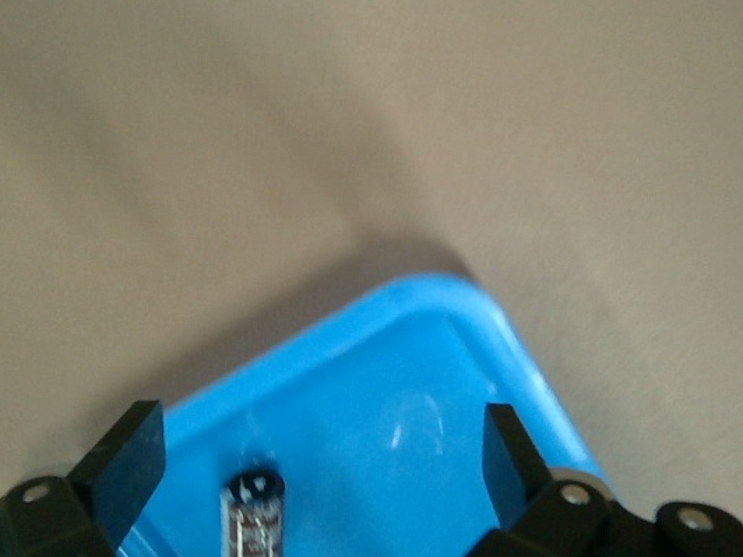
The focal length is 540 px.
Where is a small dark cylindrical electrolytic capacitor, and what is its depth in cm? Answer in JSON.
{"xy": [250, 515], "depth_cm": 24.8}
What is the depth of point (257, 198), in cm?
24.2
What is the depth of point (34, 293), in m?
0.26
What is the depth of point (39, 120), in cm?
23.9
